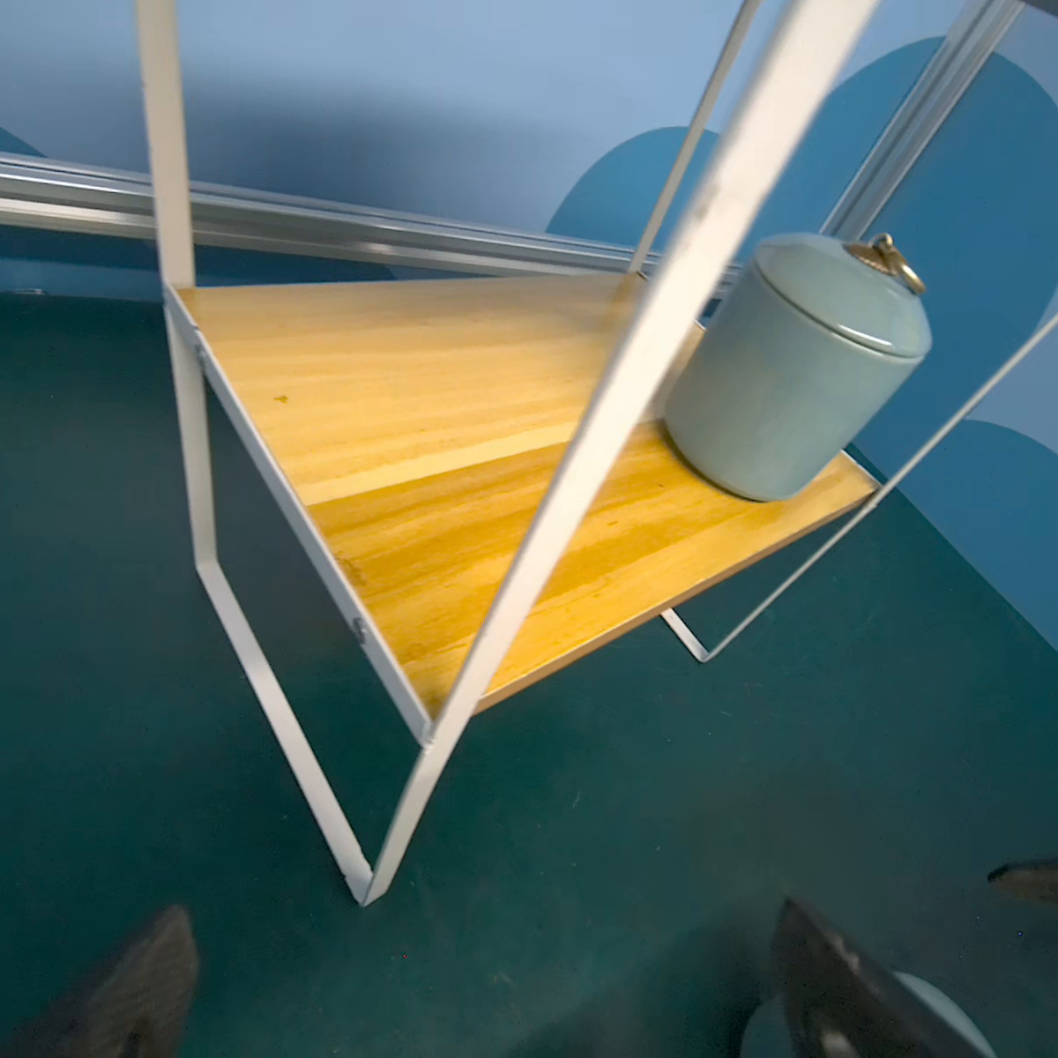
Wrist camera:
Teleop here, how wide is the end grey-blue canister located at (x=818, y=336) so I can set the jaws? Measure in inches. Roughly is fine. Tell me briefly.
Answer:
The real-world width of the end grey-blue canister located at (x=818, y=336) is close to 3in.
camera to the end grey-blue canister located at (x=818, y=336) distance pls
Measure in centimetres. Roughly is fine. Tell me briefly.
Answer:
In this image, the depth of the end grey-blue canister located at (x=818, y=336) is roughly 20cm.
